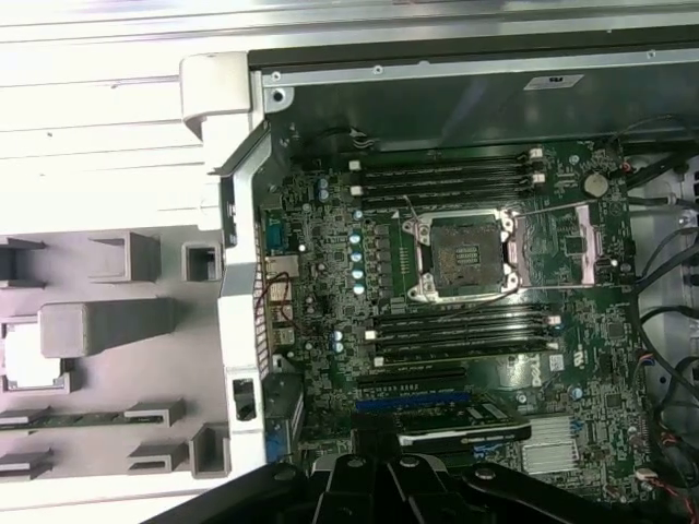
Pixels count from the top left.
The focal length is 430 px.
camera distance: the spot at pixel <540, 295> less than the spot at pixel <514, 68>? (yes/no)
no
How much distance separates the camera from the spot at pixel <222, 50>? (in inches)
15.1 inches
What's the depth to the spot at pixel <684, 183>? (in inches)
14.9 inches
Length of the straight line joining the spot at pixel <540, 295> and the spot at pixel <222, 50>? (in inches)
13.7 inches
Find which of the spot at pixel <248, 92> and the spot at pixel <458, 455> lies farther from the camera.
the spot at pixel <458, 455>
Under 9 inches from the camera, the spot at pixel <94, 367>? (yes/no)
no
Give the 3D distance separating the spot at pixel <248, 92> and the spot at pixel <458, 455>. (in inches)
12.0 inches
